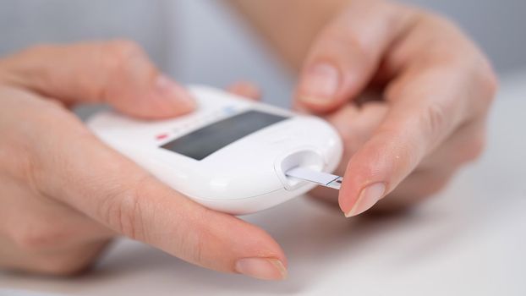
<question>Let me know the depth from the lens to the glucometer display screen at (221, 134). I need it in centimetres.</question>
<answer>Its depth is about 26.4 centimetres.</answer>
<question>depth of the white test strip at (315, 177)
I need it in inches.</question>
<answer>Its depth is about 9.4 inches.</answer>
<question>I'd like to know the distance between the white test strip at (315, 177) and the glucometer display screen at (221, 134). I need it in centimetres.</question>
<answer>roughly 3.8 centimetres</answer>
